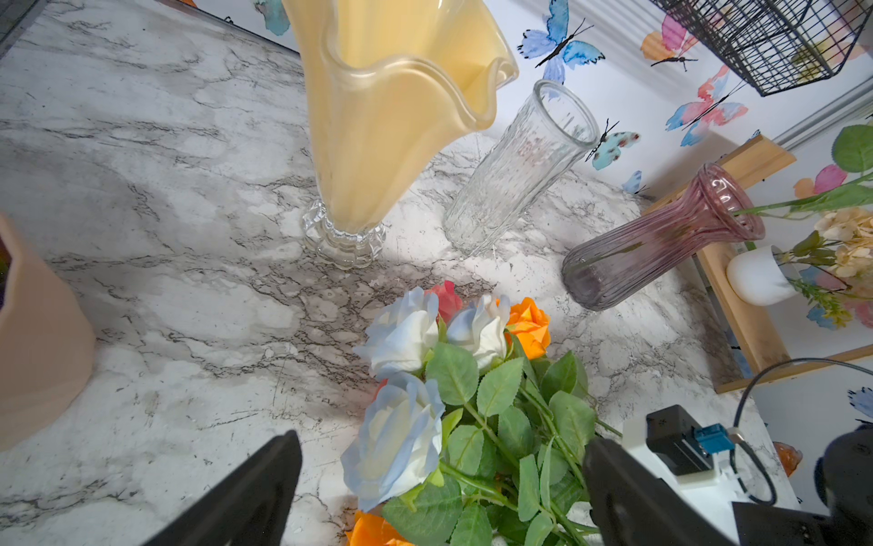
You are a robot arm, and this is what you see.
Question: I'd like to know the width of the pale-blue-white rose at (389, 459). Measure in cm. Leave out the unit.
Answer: 5.0

